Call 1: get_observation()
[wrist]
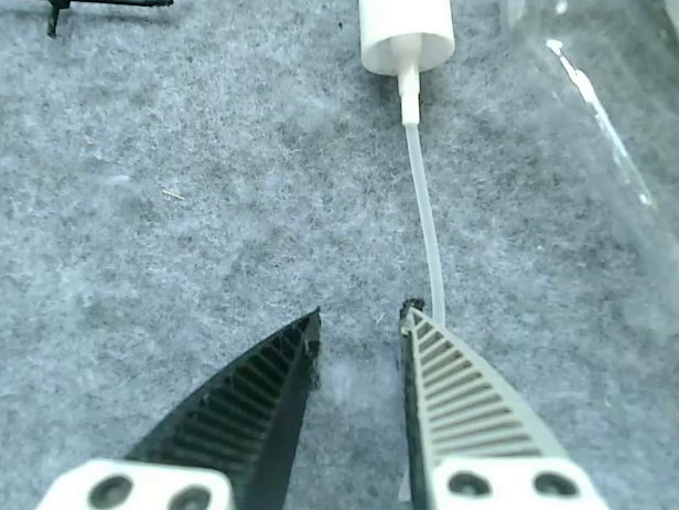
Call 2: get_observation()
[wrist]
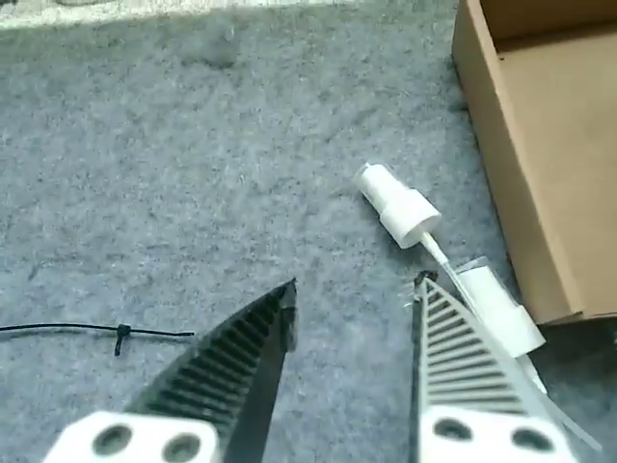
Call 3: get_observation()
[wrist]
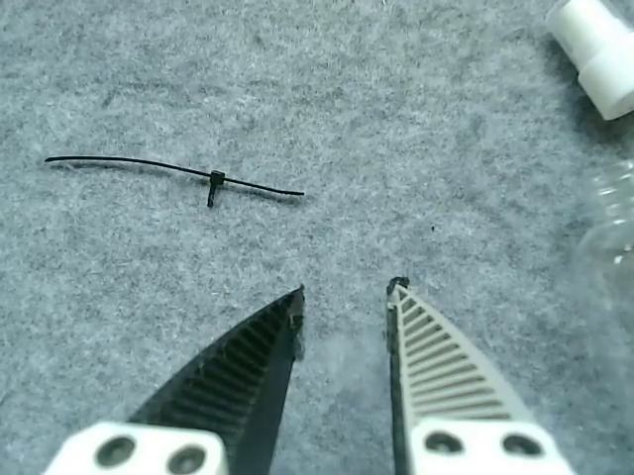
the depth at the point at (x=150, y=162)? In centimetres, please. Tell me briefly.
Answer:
About 17.8 centimetres.
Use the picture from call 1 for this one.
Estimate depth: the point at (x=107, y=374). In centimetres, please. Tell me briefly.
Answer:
I'd estimate 13.9 centimetres.
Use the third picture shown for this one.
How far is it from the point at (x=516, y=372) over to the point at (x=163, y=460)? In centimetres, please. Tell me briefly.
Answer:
About 12.0 centimetres.
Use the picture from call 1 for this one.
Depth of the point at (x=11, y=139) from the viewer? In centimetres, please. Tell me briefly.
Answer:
Looks like 14.6 centimetres.
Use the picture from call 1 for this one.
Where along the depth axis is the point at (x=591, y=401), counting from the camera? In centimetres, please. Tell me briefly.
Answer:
About 12.4 centimetres.
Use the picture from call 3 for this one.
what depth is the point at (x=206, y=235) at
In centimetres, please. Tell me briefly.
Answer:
Around 17.2 centimetres.
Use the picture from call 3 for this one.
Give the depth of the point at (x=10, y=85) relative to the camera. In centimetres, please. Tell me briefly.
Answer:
Around 19.6 centimetres.
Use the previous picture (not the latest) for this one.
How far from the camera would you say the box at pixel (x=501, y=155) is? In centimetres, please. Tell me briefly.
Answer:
Roughly 18.6 centimetres from the viewpoint.
